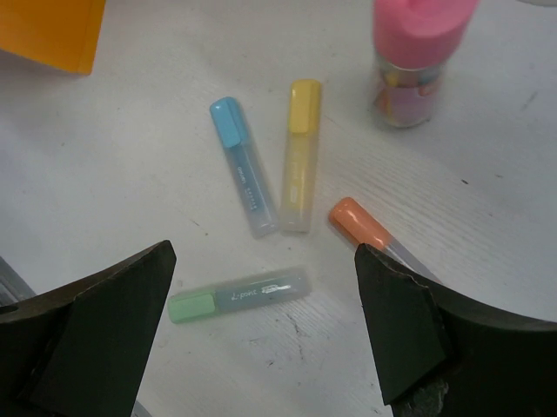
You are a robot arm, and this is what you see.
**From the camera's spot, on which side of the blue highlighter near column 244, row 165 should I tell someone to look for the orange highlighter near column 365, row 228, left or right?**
right

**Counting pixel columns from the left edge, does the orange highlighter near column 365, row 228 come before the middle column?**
no

